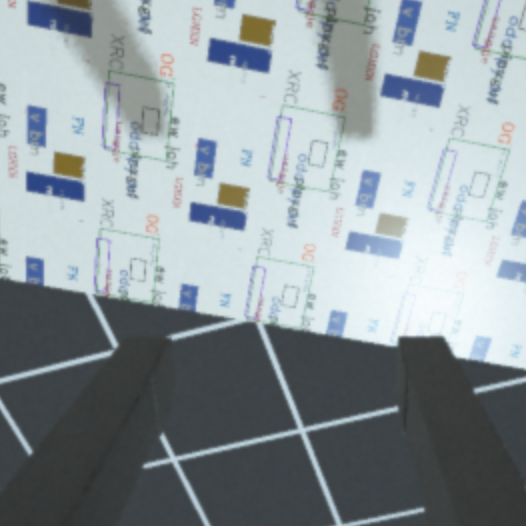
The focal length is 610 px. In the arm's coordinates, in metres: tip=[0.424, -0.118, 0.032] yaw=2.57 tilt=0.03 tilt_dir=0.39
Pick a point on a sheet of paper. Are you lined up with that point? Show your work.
Sheet of paper: pixel (439, 91)
Going straight down, the gripper lands at: (302, 239)
Gap right in the image ~ 0.039 m
Gap up in the image ~ 0.048 m
Image right, in the arm's axes = (cos(yaw), sin(yaw)) = (cos(2.57), sin(2.57)) = (-0.841, 0.541)
Image up, in the arm's axes = (-sin(yaw), cos(yaw)) = (-0.541, -0.841)
Move = gap right * image right + gap up * image up = 0.039 * (-0.841, 0.541) + 0.048 * (-0.541, -0.841) = (-0.059, -0.019) m
Target = tip + move = (0.424, -0.118) + (-0.059, -0.019) = (0.365, -0.137) m
Length of the move = sqrt((-0.059)**2 + (-0.019)**2) = 0.062 m
Lined up (within 0.02 m)? 0.062 >= 0.02, so no
